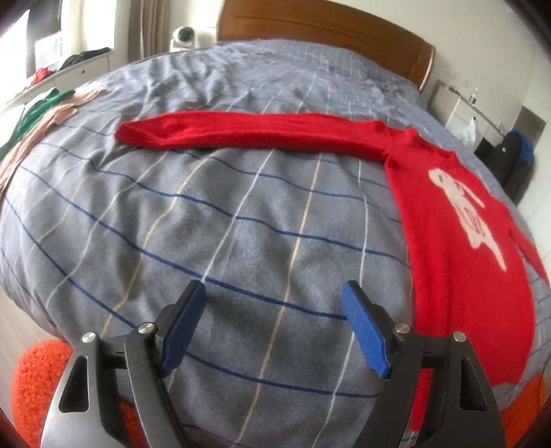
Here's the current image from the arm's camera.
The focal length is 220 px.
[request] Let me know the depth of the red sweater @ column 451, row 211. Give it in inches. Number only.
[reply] 8.2
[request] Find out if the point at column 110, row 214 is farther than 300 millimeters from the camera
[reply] no
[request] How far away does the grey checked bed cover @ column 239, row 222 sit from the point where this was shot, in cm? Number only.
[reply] 14.8
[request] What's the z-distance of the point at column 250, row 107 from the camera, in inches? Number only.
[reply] 11.5
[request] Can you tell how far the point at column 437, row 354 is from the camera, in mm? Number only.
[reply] 54
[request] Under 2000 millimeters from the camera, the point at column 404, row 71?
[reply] yes
